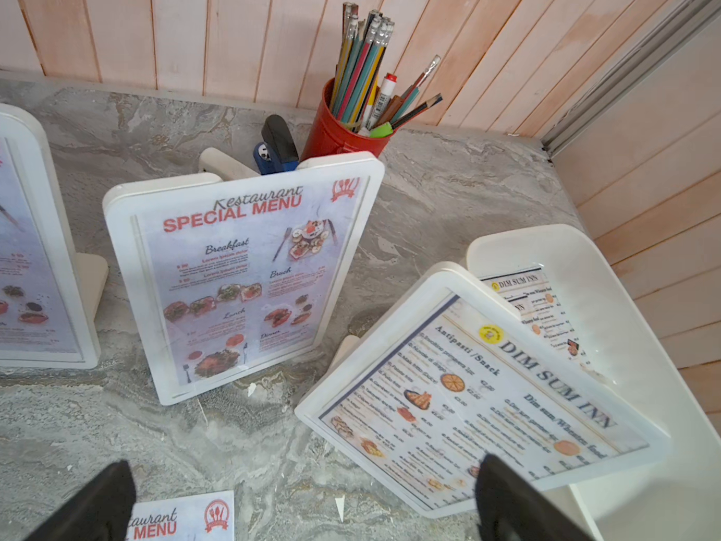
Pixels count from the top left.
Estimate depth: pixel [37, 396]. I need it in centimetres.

Around 25.3cm

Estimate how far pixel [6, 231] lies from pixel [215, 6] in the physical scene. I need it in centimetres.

Around 35.7cm

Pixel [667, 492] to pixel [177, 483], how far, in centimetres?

Around 56.5cm

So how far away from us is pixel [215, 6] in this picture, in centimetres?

Around 39.8cm

